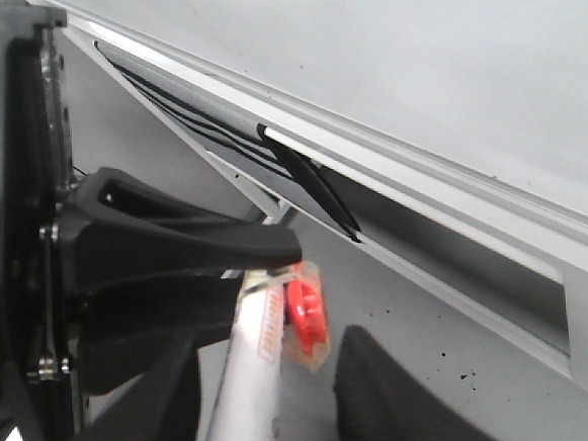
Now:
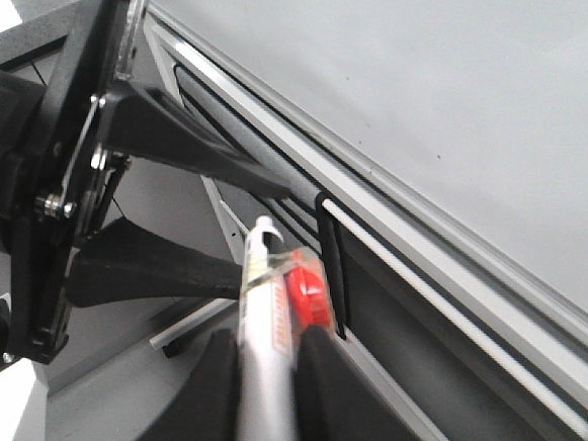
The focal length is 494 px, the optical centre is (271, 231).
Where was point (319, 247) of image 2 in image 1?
[287, 172]
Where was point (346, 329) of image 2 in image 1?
[357, 233]
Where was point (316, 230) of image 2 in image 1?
[275, 157]
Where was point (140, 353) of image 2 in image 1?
hidden
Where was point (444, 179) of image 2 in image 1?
[317, 85]
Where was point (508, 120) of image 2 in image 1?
[317, 14]
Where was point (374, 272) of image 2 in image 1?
[340, 180]
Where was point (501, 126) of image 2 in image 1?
[317, 22]
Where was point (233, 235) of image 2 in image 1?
[236, 177]
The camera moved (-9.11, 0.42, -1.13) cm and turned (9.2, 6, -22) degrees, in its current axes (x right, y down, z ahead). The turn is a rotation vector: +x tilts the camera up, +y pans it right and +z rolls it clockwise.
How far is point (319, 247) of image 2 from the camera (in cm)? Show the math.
Match in image 1: (287, 172)
Lens distortion: small
With the camera's turn undone = (287, 172) rotated by (-9.2, -6, 22) degrees = (242, 250)
Shift in x = 242 - 319 = -77 px
Pixels from centre = 242 - 271 = -29 px
Depth = (focal length * move right - pixels from centre * move ahead) / shift = (494 * (-9.11) - (-29) * (-1.13)) / (-77) = (-4500.34 - 32.77) / (-77) = -4533.11 / (-77) = 58.9 cm
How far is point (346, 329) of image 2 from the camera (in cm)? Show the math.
Match in image 1: (357, 233)
Lens distortion: small
With the camera's turn undone = (357, 233) rotated by (-9.2, -6, 22) degrees = (284, 333)
Shift in x = 284 - 346 = -62 px
Pixels from centre = 284 - 271 = 13 px
Depth = (focal length * move right - pixels from centre * move ahead) / shift = (494 * (-9.11) - 13 * (-1.13)) / (-62) = (-4500.34 - (-14.69)) / (-62) = -4485.65 / (-62) = 72.3 cm
